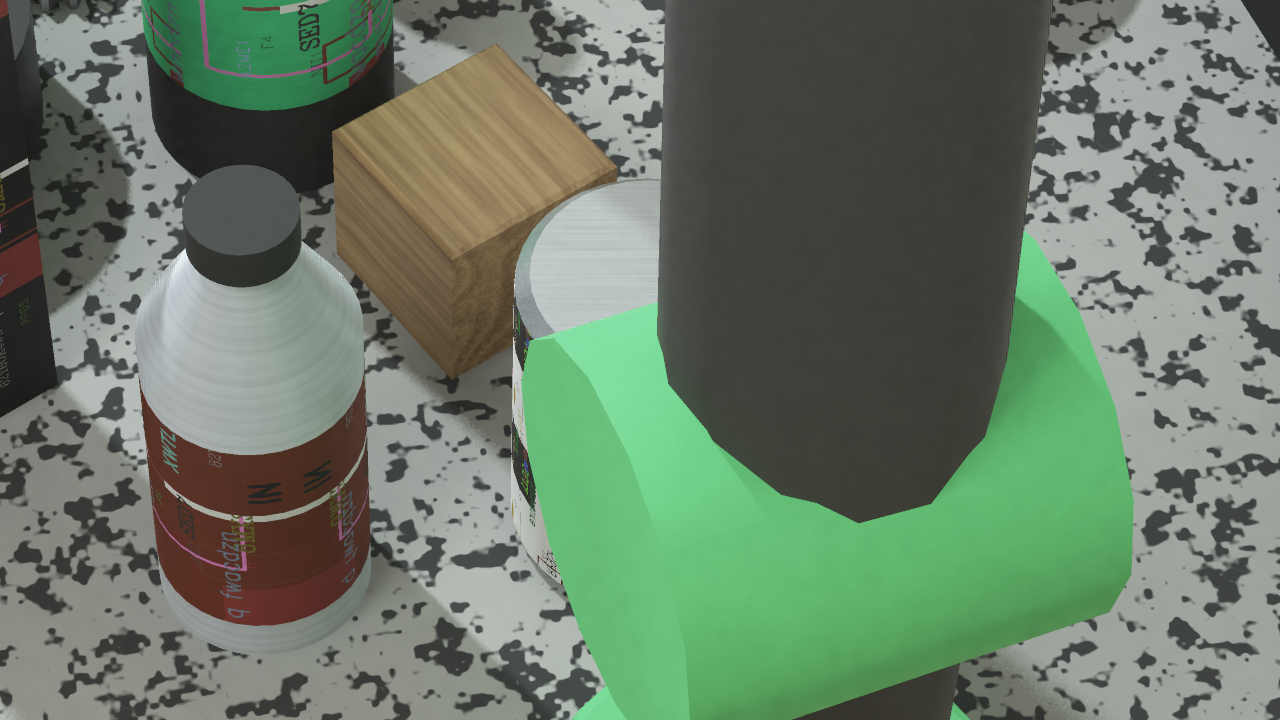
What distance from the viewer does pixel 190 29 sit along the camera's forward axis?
1.183m

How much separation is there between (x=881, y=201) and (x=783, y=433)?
7.7cm

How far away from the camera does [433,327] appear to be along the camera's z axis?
3.885ft

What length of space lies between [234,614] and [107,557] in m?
0.054

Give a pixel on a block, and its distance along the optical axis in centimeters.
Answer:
[456,199], 115.9 centimeters

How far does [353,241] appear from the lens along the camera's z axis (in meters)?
1.204

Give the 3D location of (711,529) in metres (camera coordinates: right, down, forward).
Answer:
(0.016, 0.037, 0.874)

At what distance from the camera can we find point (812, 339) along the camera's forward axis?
0.839 m

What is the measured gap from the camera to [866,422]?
2.814 feet

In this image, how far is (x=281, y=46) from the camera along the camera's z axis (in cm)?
118.1

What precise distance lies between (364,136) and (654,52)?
13.8 cm

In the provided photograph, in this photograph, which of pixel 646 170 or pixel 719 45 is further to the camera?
pixel 646 170

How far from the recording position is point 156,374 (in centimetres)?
105.0

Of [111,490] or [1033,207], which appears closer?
[111,490]

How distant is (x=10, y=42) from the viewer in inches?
42.02

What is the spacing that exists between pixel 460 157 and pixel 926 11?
41.7cm

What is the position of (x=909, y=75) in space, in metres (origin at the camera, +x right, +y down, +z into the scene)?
(0.052, -0.055, 0.778)

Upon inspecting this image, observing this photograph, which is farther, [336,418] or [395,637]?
[395,637]
